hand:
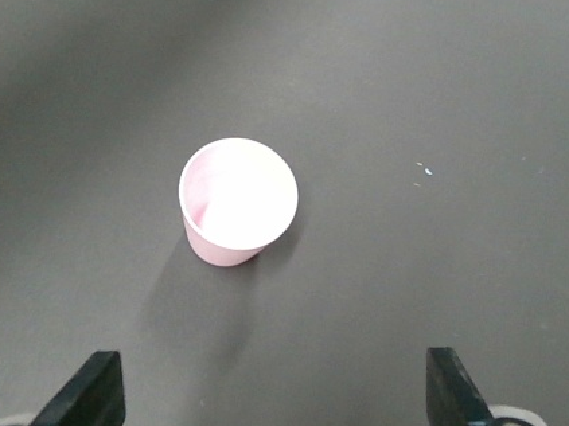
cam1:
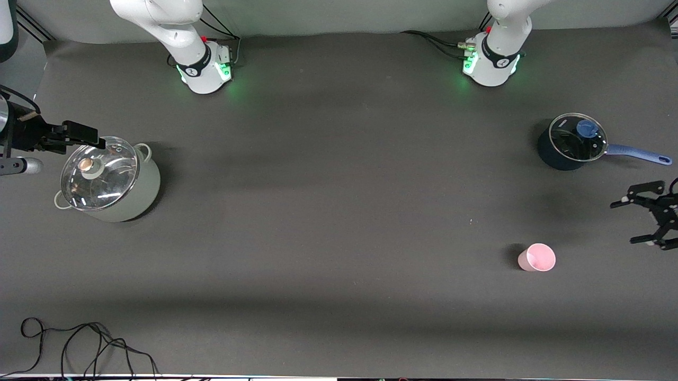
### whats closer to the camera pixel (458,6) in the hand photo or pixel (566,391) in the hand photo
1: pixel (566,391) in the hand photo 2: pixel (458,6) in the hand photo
1

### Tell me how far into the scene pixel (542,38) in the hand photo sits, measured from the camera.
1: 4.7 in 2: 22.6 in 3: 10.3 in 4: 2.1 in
2

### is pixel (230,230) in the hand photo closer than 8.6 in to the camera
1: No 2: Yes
1

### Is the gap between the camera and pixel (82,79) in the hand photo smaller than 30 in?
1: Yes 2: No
1

